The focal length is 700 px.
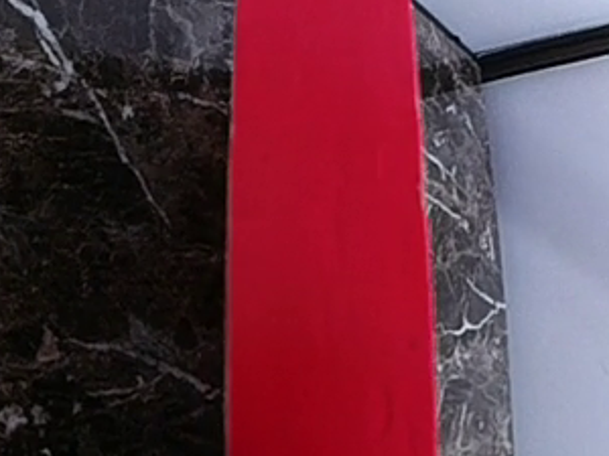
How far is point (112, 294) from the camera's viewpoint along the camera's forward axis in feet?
1.03

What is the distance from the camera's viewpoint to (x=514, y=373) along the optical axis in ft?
2.69

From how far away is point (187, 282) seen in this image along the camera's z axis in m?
0.36

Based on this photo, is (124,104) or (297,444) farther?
(124,104)

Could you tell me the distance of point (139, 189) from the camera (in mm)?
338

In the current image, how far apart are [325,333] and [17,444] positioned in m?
0.23

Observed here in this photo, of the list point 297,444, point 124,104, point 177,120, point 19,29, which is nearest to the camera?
point 297,444

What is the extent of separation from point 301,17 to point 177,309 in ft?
0.93

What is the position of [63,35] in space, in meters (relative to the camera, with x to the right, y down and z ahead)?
(-0.115, -0.092, 0.311)

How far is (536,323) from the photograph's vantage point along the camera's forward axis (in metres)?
0.81

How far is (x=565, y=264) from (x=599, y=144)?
155 millimetres

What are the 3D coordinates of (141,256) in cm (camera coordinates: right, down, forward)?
(-7.9, 1.4, 33.3)

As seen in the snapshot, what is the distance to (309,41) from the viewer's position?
0.08 metres

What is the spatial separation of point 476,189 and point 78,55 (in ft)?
1.70

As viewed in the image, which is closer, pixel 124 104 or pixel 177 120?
pixel 124 104

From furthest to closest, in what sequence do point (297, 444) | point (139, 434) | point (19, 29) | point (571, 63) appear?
point (571, 63)
point (139, 434)
point (19, 29)
point (297, 444)

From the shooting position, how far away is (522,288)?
833 mm

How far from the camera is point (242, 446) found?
6.6 centimetres

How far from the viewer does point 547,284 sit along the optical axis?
817 millimetres

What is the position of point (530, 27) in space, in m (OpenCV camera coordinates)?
(0.278, -0.249, 0.806)

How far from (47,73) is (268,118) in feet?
0.85

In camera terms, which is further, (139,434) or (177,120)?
(177,120)
